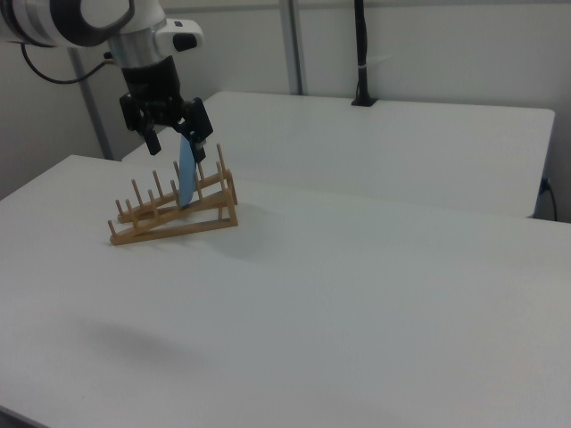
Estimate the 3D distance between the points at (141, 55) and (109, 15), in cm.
8.9
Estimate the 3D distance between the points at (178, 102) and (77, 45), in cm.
18.2
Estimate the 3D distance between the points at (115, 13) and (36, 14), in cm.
8.9
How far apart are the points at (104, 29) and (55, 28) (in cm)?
5.5
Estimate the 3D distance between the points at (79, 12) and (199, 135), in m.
0.244
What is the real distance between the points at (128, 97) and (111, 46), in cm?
11.7
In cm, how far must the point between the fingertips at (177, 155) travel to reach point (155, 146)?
4.4
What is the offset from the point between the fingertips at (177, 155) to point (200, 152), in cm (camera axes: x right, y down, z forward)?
4.3, -0.1, -4.1
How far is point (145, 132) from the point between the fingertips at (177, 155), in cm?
6.2
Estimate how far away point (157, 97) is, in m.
0.780
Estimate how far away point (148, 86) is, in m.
0.768
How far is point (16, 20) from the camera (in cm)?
65.7
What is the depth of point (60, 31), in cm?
62.9
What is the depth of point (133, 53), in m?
0.732
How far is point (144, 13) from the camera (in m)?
0.713
